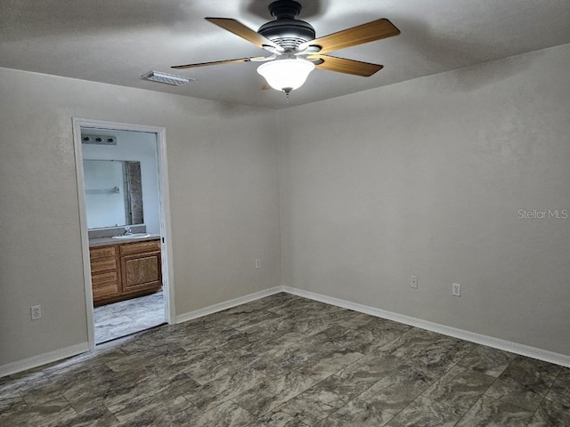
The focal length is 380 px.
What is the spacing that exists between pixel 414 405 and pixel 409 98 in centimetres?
272

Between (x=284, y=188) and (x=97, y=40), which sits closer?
(x=97, y=40)

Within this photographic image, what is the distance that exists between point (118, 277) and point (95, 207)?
1.11 metres

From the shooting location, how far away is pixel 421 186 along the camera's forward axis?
147 inches

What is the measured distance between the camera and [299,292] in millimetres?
5008

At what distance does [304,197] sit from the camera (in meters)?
4.85

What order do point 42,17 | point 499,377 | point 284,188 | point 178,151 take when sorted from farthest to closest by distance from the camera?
point 284,188 > point 178,151 > point 499,377 > point 42,17

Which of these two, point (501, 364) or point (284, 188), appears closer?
point (501, 364)

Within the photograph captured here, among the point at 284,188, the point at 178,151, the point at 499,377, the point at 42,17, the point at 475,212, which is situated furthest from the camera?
the point at 284,188

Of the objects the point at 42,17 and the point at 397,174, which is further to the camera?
the point at 397,174

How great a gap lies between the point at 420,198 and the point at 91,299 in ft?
10.7

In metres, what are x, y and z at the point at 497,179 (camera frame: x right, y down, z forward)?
(1.80, -0.29, 3.23)

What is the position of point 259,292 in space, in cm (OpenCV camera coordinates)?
(-33, 102, 494)

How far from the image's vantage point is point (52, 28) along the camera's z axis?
7.40 feet

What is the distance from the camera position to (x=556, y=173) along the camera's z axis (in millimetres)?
2938

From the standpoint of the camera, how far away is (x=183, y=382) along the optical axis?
2.89 meters

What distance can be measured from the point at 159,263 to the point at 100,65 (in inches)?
119

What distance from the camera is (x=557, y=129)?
2.91 m

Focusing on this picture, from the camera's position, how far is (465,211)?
344 cm

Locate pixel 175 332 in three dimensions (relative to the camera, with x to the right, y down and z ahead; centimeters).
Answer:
(-111, 121, 389)

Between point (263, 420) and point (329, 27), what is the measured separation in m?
2.49

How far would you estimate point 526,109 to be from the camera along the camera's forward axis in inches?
120

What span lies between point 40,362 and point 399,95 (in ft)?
13.4
